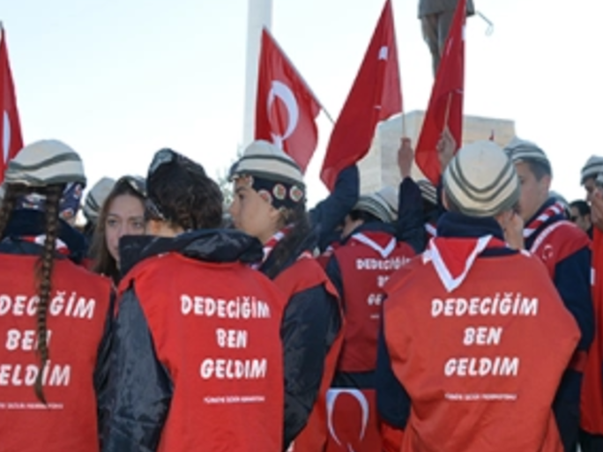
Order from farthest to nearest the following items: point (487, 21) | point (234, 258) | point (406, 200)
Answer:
1. point (487, 21)
2. point (406, 200)
3. point (234, 258)

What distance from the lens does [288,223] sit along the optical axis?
404 centimetres

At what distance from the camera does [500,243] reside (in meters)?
3.50

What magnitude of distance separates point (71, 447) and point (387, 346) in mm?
1027

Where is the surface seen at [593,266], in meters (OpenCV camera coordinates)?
(1.56, 0.22, 5.65)

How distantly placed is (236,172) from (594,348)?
7.91 feet

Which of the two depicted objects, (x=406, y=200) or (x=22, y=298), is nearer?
(x=22, y=298)

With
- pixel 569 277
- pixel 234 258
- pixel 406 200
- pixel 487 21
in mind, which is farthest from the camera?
pixel 487 21

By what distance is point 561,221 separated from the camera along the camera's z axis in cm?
518

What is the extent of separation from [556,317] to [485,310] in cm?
23

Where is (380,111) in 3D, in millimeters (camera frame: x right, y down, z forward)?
(497, -723, 6747)

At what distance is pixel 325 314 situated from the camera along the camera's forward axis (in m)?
3.68

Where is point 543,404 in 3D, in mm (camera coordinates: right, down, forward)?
(752, 557, 3311)

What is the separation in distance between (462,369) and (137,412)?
101cm

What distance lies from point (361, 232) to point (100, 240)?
201 centimetres

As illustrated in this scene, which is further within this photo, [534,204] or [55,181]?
[534,204]

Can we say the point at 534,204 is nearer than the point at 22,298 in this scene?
No

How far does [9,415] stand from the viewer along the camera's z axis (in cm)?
323

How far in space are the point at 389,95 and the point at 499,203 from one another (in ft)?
10.8

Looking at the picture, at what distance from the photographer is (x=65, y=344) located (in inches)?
130

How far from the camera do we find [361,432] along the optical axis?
5689 millimetres

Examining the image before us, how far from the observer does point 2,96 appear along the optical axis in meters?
6.57

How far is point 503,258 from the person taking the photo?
3.44 metres
